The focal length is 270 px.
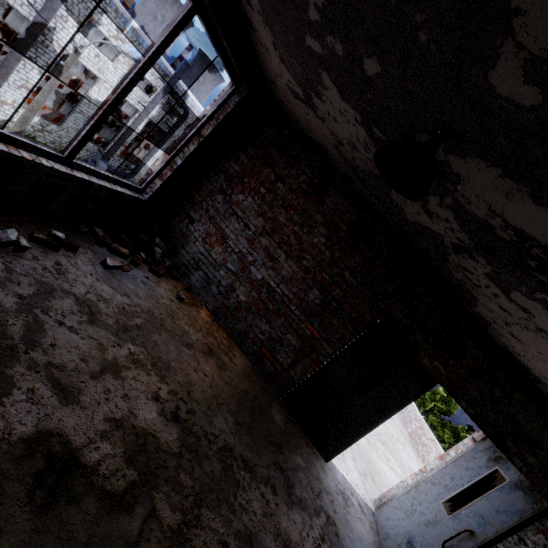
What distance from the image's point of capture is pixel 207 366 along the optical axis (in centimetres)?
373

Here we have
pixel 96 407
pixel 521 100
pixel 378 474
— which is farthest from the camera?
pixel 378 474

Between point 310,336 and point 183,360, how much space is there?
6.82ft

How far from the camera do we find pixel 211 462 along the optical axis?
2686 millimetres

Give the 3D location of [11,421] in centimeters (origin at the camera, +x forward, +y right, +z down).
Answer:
(172, -165, 93)

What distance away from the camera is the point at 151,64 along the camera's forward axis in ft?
9.16

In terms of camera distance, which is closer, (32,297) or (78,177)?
(32,297)

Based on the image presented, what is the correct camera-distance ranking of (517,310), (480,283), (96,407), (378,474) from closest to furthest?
(96,407), (517,310), (480,283), (378,474)

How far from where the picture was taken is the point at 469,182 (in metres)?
1.89

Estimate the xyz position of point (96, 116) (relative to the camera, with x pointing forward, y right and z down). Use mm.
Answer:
(2842, -1843, -1630)

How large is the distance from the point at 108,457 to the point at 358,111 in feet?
11.3

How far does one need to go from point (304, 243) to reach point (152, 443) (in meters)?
3.31

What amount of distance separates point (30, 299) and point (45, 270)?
463 millimetres

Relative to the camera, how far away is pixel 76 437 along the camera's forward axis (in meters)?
1.94

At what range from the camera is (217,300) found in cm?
485

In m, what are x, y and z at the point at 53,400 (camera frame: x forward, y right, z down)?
(1.99, -1.60, 0.92)

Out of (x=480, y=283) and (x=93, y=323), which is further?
(x=480, y=283)

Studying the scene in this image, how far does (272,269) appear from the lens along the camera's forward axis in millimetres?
4648

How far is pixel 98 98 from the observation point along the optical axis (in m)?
22.2

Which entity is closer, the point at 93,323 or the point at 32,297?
the point at 32,297

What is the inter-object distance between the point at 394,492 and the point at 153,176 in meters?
6.43

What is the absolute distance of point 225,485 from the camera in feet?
8.63

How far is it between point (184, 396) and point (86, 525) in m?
1.38
